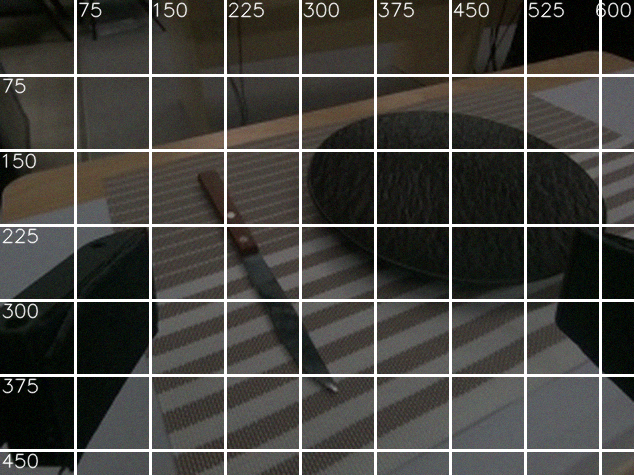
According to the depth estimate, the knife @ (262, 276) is twenty-seven centimetres from the camera.
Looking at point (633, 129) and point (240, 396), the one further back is point (633, 129).
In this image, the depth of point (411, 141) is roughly thirty-seven centimetres.
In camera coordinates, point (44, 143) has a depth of one hundred seventy-two centimetres.
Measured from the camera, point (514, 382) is twenty-two centimetres away.
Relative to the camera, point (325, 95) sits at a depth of two hundred eleven centimetres.
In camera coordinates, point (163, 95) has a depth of two hundred three centimetres.
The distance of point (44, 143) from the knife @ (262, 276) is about one hundred eighty-five centimetres.
